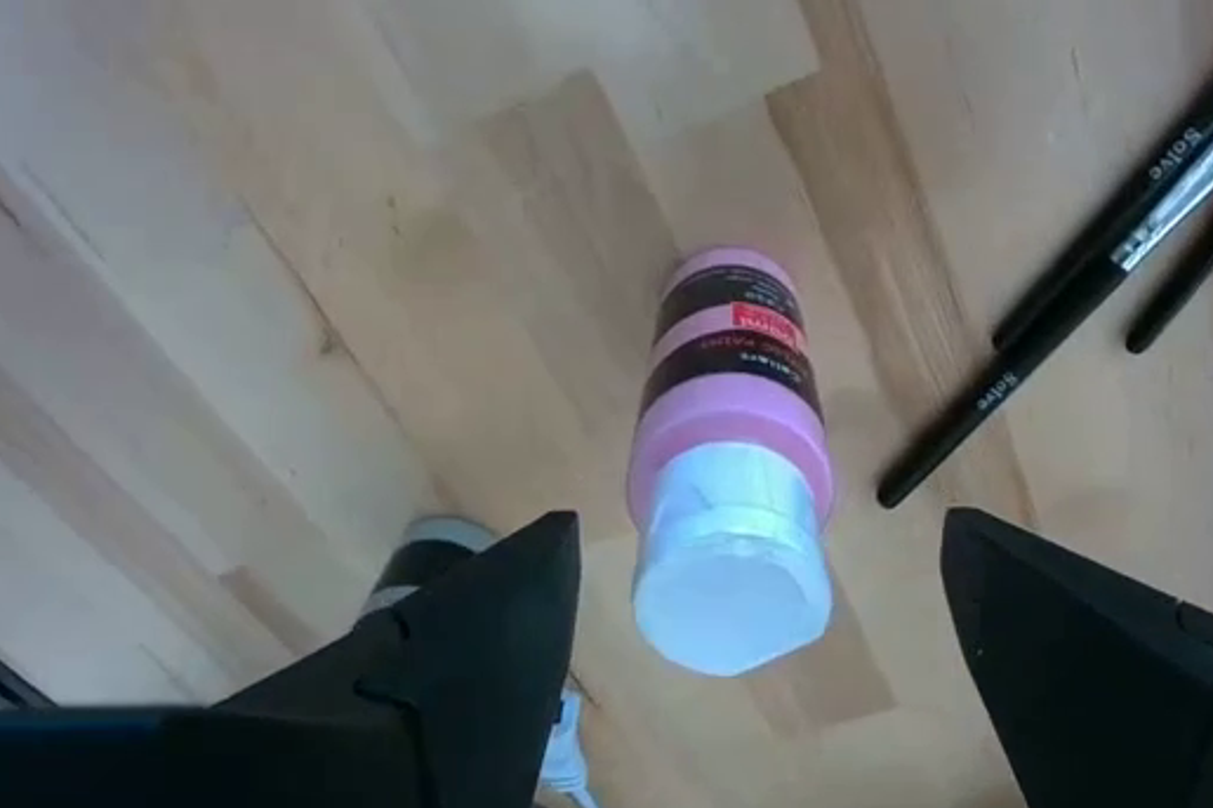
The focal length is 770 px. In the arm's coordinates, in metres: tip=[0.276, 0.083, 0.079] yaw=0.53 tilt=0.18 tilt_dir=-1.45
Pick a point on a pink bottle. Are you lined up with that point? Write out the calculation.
Pink bottle: at (731, 472)
Where the gripper would land: (782, 546)
Offset right in the picture ≈ -0.007 m
Offset up in the picture ≈ 0.009 m
Picture right, in the arm's axes = (cos(yaw), sin(yaw)) = (cos(0.53), sin(0.53)) = (0.863, 0.506)
Picture up, in the arm's axes = (-sin(yaw), cos(yaw)) = (-0.506, 0.863)
Move = offset right * picture right + offset up * picture up = -0.007 * (0.863, 0.506) + 0.009 * (-0.506, 0.863) = (-0.011, 0.004) m
Target = tip + move = (0.276, 0.083) + (-0.011, 0.004) = (0.265, 0.087) m
Distance to move = sqrt((-0.011)^2 + 0.004^2) = 0.012 m
Lined up (within 0.02 m)? 0.012 < 0.02, so yes
